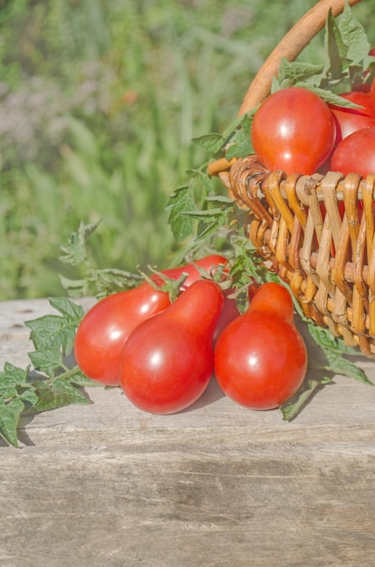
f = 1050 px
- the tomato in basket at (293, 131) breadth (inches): 2
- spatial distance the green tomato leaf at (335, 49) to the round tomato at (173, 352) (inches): 8
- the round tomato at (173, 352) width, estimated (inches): 2
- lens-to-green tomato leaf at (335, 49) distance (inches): 25
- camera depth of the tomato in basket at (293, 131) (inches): 23
